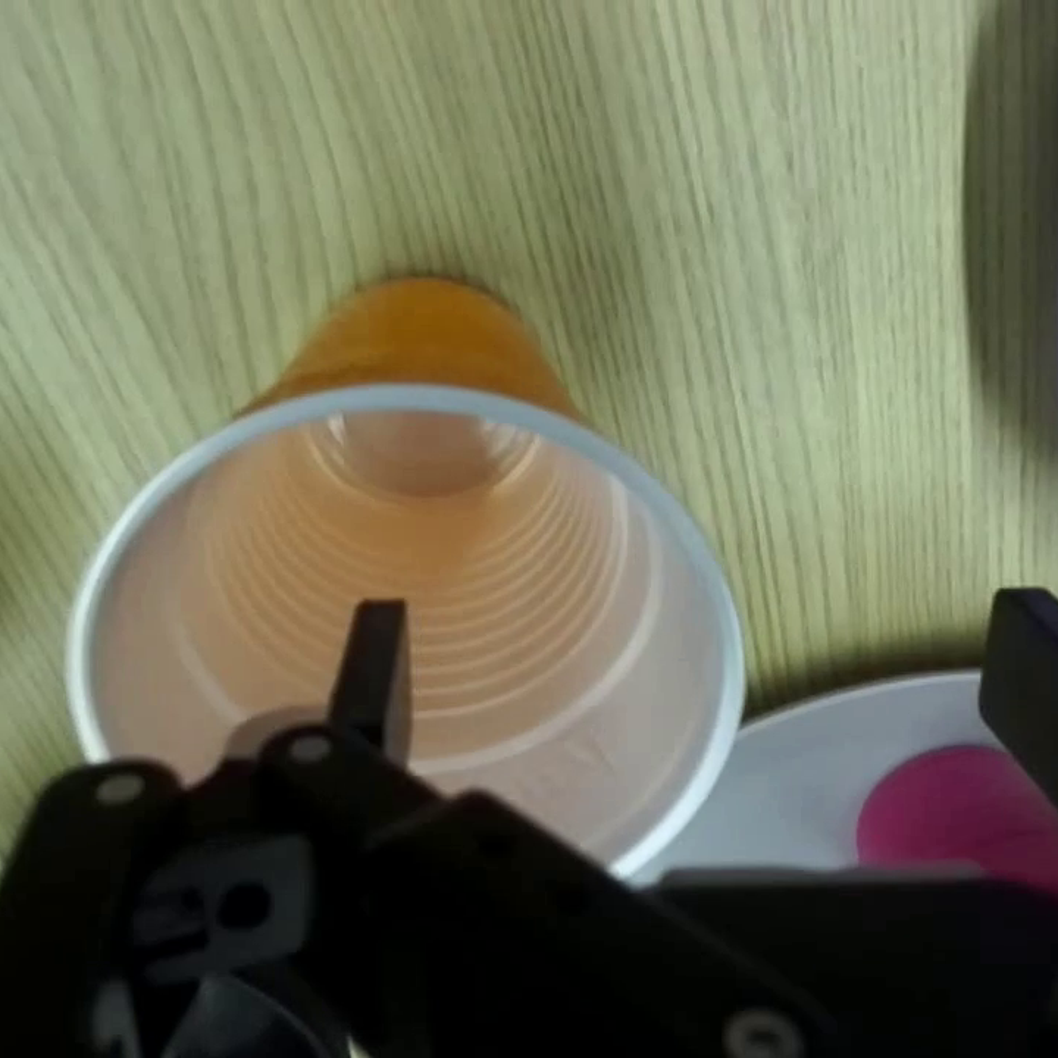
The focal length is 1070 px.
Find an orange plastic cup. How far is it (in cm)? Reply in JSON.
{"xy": [410, 479], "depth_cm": 25.9}
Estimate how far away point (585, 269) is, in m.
0.242
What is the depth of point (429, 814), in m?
0.098
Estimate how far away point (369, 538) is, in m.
0.243
